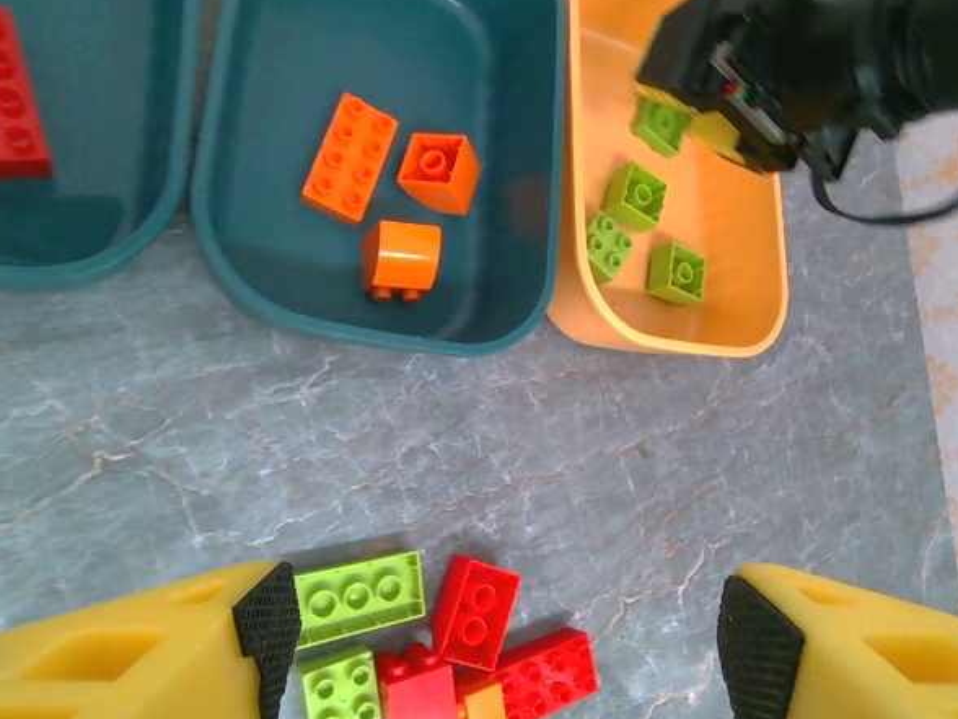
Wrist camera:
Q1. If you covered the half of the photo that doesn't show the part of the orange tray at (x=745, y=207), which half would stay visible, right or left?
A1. right

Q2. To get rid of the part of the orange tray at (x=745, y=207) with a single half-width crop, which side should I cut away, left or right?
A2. right

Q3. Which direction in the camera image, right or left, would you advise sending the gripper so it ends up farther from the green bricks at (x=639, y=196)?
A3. left

